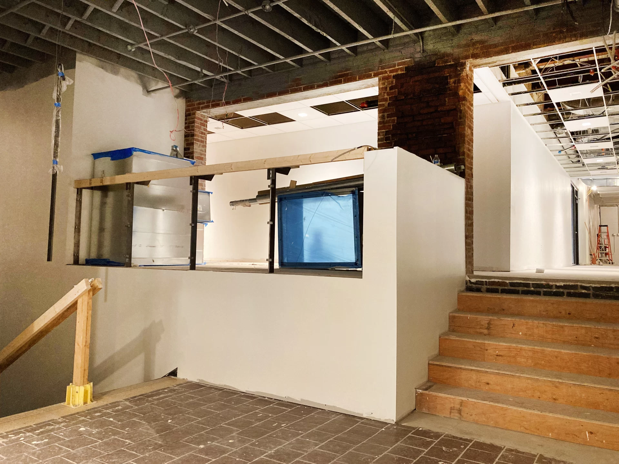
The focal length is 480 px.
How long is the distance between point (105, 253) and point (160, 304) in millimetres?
1303

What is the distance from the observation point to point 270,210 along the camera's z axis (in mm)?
3846

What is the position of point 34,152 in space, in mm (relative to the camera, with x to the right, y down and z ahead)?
(-3359, -971, 5934)

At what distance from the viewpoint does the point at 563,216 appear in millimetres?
12570

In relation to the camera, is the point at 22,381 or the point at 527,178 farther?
the point at 527,178

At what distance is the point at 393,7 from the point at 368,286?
9.83 ft

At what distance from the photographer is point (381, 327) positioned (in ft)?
10.5

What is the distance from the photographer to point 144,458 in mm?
2506

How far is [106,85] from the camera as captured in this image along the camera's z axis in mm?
5934

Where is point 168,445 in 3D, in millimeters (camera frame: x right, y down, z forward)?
(-779, 1180, 2680)

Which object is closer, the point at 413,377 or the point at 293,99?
the point at 413,377

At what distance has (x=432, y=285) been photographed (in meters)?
3.76

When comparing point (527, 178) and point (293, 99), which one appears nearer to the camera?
point (293, 99)

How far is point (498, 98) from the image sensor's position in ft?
23.6

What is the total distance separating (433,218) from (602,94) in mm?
4576

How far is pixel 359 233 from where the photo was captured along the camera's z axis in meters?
3.89

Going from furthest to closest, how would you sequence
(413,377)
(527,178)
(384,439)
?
(527,178) → (413,377) → (384,439)

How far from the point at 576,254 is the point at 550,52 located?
37.0 feet

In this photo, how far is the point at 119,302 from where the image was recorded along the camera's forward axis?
482 cm

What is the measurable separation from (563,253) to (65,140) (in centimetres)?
1121

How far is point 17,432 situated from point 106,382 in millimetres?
2096

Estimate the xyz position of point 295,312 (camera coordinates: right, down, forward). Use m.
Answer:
(-0.10, 0.60, 3.61)

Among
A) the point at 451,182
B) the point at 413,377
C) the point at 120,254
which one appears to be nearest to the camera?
the point at 413,377
